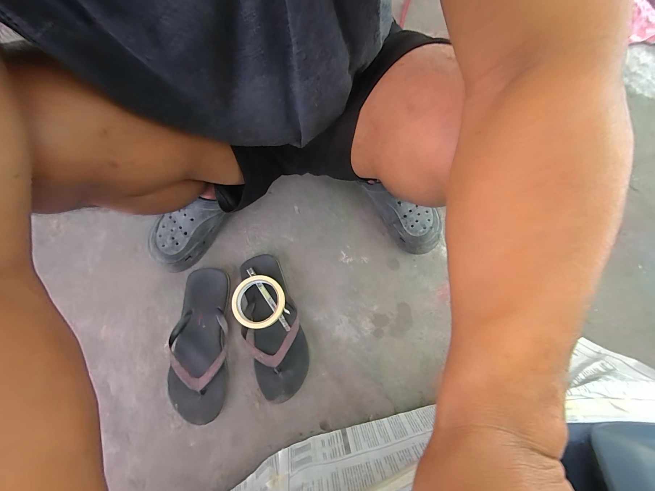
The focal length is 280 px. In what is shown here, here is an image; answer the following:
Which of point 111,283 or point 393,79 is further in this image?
point 111,283

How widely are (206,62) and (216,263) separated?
1.411 ft

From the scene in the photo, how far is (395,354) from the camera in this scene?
1.755 ft

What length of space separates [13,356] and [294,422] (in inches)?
17.01

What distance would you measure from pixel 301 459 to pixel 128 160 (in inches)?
17.59

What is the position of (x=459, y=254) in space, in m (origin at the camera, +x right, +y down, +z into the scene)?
(0.084, 0.006, 0.175)

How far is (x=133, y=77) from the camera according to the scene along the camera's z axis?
224mm

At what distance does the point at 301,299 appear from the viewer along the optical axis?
1.854 ft

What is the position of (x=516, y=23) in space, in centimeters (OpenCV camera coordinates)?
(9.5, -11.2, 13.9)

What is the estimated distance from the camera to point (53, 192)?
24.1 centimetres

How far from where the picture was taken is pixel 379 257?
0.597m

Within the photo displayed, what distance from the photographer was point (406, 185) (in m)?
0.301

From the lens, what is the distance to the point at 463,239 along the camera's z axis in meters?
0.172

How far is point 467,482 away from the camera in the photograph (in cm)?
12.4

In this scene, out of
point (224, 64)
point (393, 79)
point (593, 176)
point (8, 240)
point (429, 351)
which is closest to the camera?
point (593, 176)

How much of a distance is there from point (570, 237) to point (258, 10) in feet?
0.826

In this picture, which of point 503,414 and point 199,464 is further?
point 199,464

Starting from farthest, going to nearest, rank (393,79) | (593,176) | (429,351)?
(429,351) → (393,79) → (593,176)

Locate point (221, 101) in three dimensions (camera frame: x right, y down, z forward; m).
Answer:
(-0.103, -0.140, 0.270)

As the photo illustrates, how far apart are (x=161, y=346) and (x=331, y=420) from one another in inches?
13.73

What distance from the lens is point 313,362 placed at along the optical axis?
52.9cm

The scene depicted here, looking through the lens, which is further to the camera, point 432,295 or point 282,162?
point 432,295

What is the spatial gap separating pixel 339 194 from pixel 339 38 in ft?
1.367
